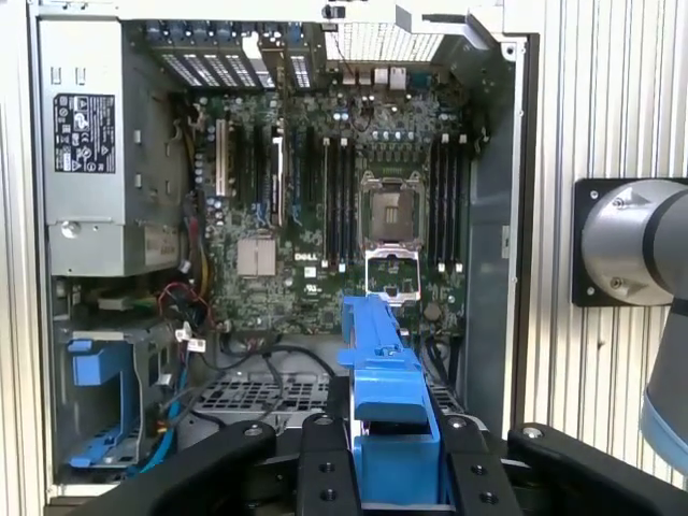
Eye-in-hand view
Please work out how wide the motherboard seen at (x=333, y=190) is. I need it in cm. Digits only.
31.2
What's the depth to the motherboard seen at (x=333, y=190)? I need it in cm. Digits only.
50.3
